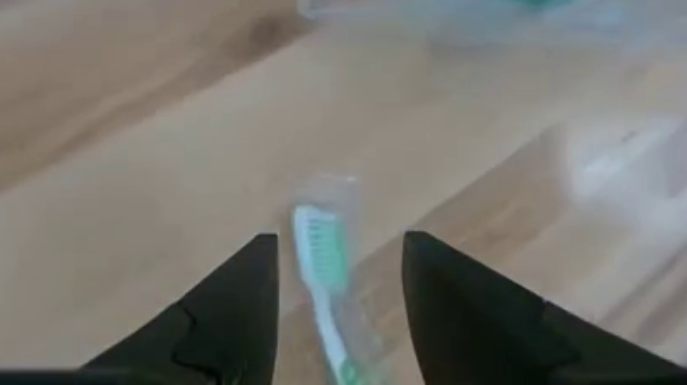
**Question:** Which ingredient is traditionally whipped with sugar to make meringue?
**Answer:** Egg whites

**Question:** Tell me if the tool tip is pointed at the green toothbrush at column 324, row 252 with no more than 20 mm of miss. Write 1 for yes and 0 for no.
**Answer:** 0

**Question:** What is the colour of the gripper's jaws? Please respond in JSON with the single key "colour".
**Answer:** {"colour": "black"}

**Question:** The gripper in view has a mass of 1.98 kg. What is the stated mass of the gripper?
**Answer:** 1.98 kg

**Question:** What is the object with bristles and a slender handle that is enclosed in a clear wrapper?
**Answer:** A toothbrush

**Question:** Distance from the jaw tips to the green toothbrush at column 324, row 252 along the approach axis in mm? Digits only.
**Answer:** 84

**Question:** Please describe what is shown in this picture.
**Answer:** A white and green toothbrush in a clear wrapper lies on a wood-patterned surface between two gripper jaws, with another piece of clear plastic packaging at the top edge.

